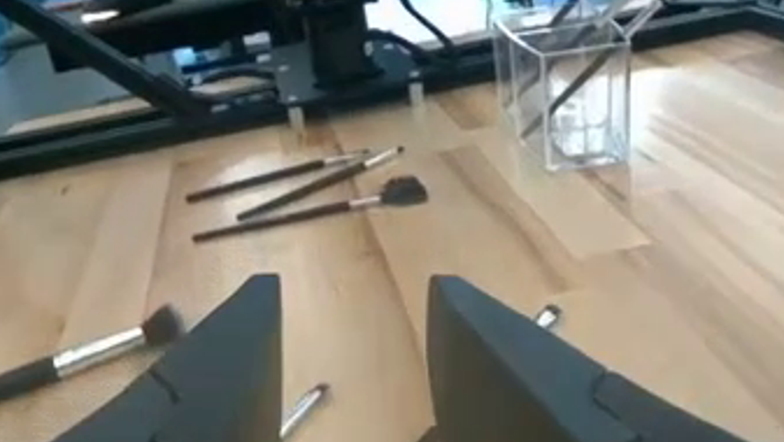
Prompt: What is the Euclidean distance from the gripper fingertips to the black handle at 8,385, in inches? Roughly is fine.
Response: 12

